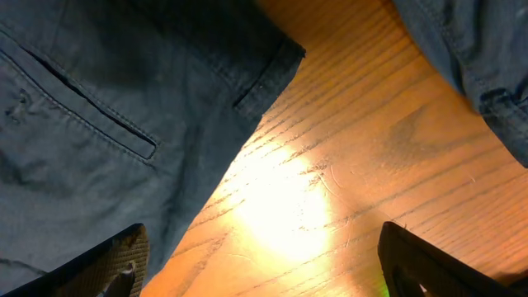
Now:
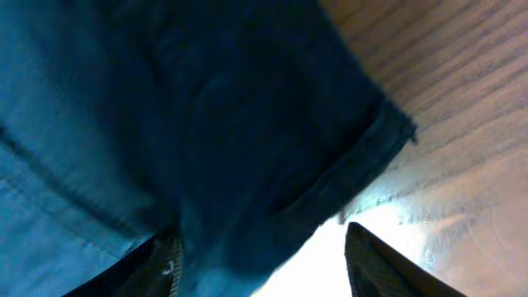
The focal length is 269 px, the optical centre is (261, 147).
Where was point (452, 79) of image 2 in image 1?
[301, 103]
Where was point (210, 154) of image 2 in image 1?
[181, 145]
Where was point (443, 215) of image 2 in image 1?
[308, 172]
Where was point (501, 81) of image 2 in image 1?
[322, 104]
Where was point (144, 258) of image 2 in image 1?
on the gripper
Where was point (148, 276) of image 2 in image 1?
on the gripper
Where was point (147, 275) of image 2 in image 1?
on the gripper
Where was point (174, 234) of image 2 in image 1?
on the gripper
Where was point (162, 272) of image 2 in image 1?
on the gripper
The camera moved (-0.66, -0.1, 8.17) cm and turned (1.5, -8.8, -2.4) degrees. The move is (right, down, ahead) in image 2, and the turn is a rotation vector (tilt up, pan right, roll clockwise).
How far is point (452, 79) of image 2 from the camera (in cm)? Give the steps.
Same point in image 1: (301, 103)
Lens distortion: small
With the camera's turn undone = (301, 103) rotated by (-1.5, 8.8, 2.4) degrees = (346, 111)
Disparity in x = 346 − 452 = -106 px
Pixels from centre = 346 − 261 = 85 px
Depth = (focal length × move right − pixels from centre × move ahead) / disparity = (269 × (-0.66) − 85 × 8.17) / (-106) = (-177.54 − 694.45) / (-106) = -871.99 / (-106) = 8.2 cm
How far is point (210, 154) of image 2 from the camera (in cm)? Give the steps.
Same point in image 1: (181, 145)
Lens distortion: small
With the camera's turn undone = (181, 145) rotated by (-1.5, 8.8, 2.4) degrees = (224, 150)
Disparity in x = 224 − 210 = 14 px
Pixels from centre = 224 − 261 = -37 px
Depth = (focal length × move right − pixels from centre × move ahead) / disparity = (269 × (-0.66) − (-37) × 8.17) / 14 = (-177.54 − (-302.29)) / 14 = 124.75 / 14 = 8.9 cm
